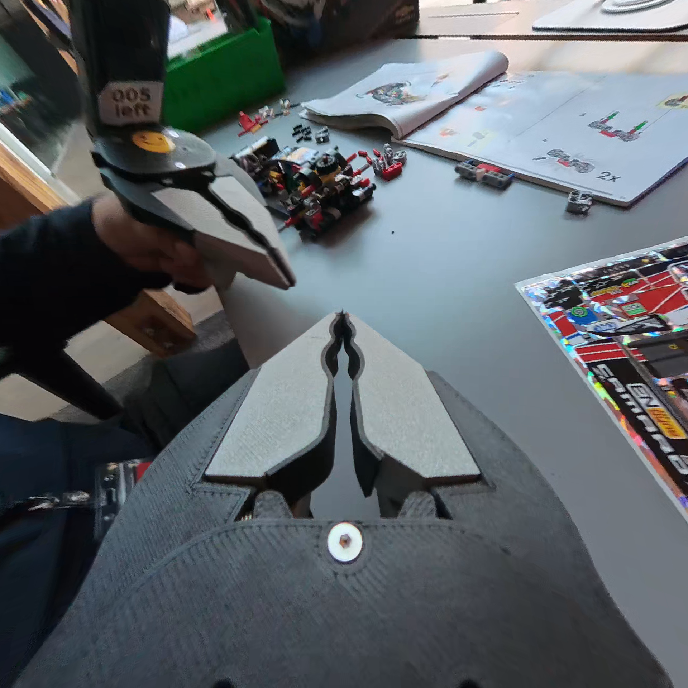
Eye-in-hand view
Relative to the camera, the half-built brick model at <309, 182> sits at a depth of 268 millimetres.
Relative to the camera, the point at <617, 527> sits at a depth of 121 millimetres.
Relative to the camera, the open booklet at <521, 123> sits at a depth of 303 millimetres.
Relative to the camera, the shiny sticker sheet at <614, 335> sits at a depth of 164 millimetres.
Relative to the camera, the point at <494, 117> sits at a depth of 323 millimetres.
Relative to the camera, the point at <91, 521> sits at a depth of 210 millimetres.
Looking through the camera, the point at <551, 46> is about 401 millimetres away.
